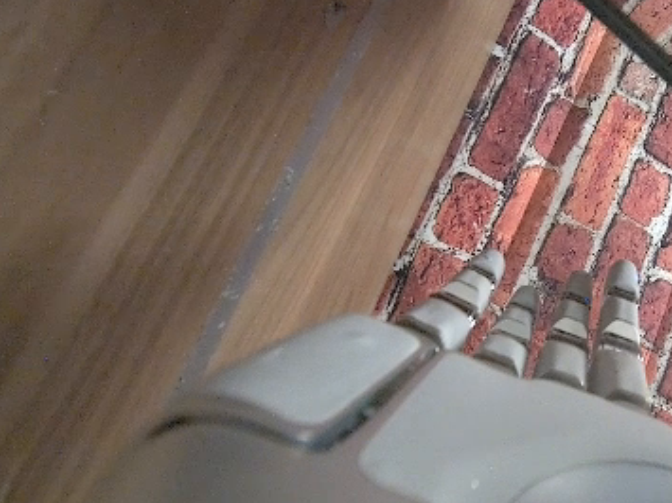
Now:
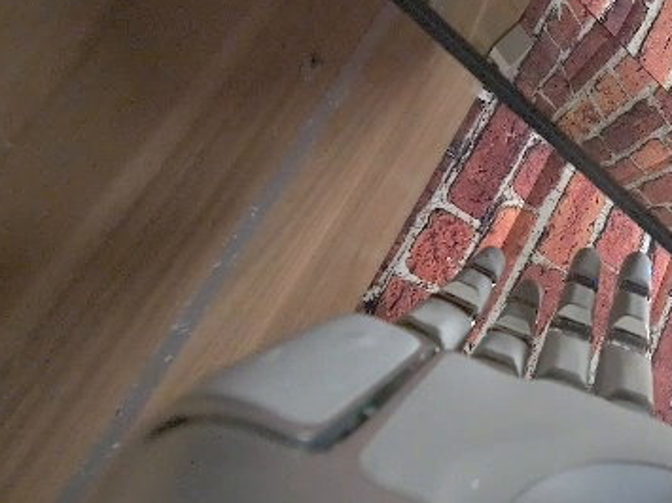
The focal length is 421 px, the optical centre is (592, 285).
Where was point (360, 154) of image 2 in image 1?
[384, 113]
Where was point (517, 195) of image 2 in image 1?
[539, 154]
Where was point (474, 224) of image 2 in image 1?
[497, 186]
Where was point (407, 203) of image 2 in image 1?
[430, 169]
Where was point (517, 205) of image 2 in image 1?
[539, 164]
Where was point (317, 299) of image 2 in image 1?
[352, 268]
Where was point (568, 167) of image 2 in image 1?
[589, 122]
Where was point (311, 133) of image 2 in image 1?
[338, 88]
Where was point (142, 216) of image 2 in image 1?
[186, 175]
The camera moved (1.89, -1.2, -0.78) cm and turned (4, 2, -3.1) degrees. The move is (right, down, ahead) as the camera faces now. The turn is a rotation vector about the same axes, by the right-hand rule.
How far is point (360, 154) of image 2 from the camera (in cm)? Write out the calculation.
Same point in image 1: (384, 113)
Lens distortion: small, but non-square pixels can throw off triangulation
Depth by eye ≈ 32.8 cm
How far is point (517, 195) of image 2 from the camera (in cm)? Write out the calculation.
Same point in image 1: (539, 154)
Lens distortion: small, but non-square pixels can throw off triangulation
Depth by eye ≈ 57.4 cm
